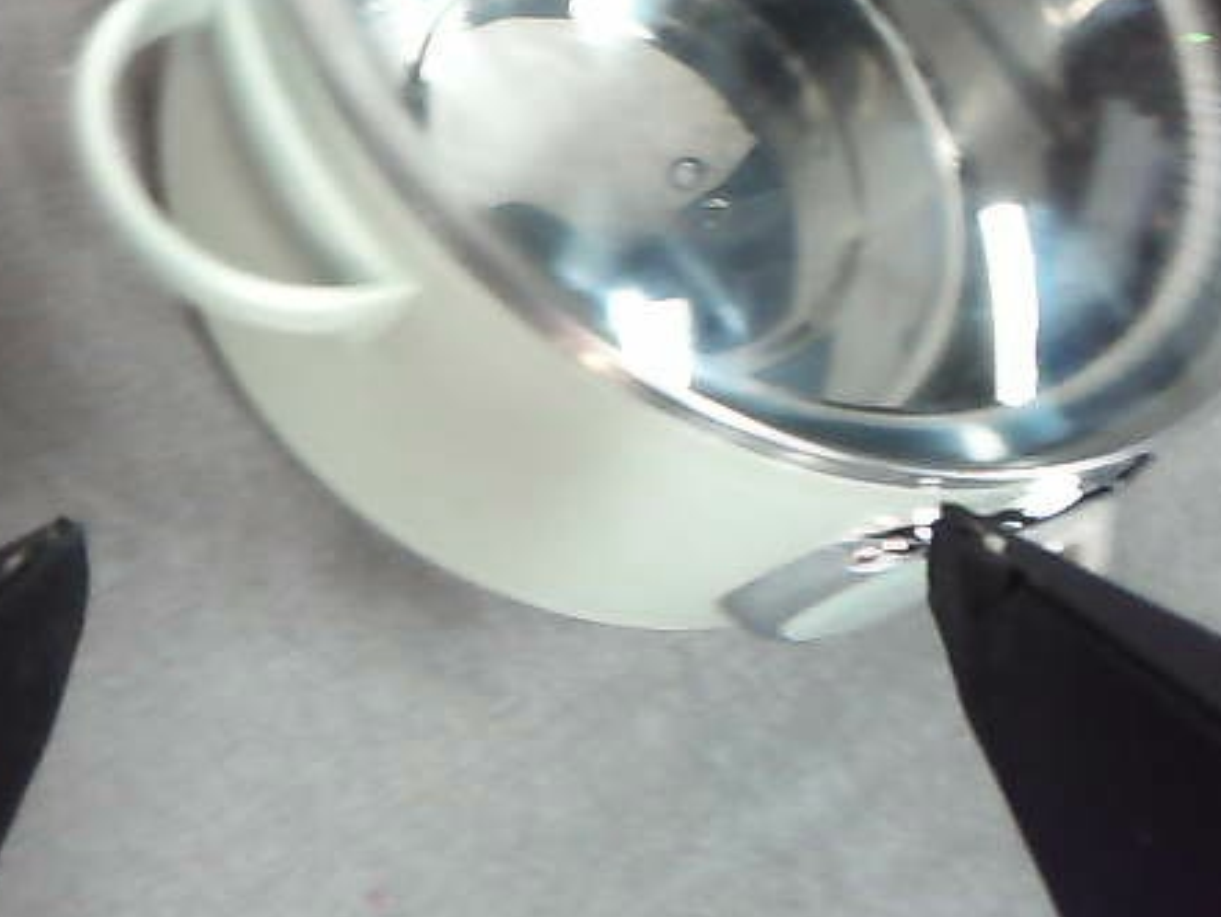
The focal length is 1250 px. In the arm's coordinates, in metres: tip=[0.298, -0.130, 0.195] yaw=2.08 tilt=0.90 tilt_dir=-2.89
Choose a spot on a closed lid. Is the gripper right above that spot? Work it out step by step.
Closed lid: at (794, 51)
Where the gripper would land: (271, 791)
Error right in the picture ~ 0.131 m
Error up in the picture ~ 0.204 m
Picture right, in the arm's axes = (cos(yaw), sin(yaw)) = (cos(2.08), sin(2.08)) = (-0.487, 0.873)
Picture up, in the arm's axes = (-sin(yaw), cos(yaw)) = (-0.873, -0.487)
Move = error right * picture right + error up * picture up = 0.131 * (-0.487, 0.873) + 0.204 * (-0.873, -0.487) = (-0.242, 0.015) m
Goal = tip + move = (0.298, -0.130) + (-0.242, 0.015) = (0.056, -0.115) m
Length of the move = sqrt((-0.242)**2 + 0.015**2) = 0.242 m
Lined up (within 0.02 m)? 0.242 >= 0.02, so no
